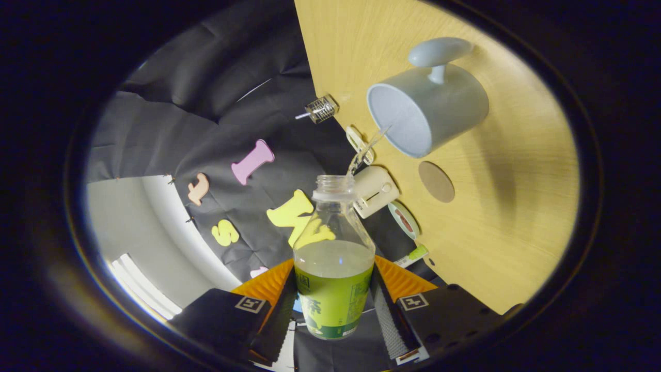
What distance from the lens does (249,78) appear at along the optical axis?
60.6 cm

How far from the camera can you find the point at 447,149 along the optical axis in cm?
22.3

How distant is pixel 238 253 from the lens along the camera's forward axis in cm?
100.1

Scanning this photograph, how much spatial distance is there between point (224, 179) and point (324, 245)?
1.076 m

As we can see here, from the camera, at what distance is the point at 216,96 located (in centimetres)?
58.6

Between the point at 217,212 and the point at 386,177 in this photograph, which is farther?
the point at 217,212

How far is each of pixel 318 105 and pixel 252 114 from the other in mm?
520

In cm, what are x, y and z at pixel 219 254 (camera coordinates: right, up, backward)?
(-94.5, -61.1, -101.0)

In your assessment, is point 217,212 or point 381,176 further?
point 217,212

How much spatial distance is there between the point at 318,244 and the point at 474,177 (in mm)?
258

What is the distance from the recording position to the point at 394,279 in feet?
0.298

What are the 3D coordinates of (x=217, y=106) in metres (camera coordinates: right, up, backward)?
(-0.695, 0.558, -0.663)

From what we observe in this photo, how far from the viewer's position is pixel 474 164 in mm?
177

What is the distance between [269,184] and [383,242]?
73.5 cm

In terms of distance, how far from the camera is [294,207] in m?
0.896

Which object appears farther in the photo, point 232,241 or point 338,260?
point 232,241

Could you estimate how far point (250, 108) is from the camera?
78.6 cm

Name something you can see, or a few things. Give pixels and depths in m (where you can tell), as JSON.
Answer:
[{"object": "pale grey-blue cup", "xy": [426, 108]}, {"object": "cream-coloured box", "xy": [375, 191], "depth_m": 0.558}, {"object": "round brown coaster", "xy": [436, 181]}, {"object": "small green-and-white stick", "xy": [411, 256], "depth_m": 0.696}, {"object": "small glass vial", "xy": [321, 109]}, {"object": "wooden table", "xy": [517, 206]}]
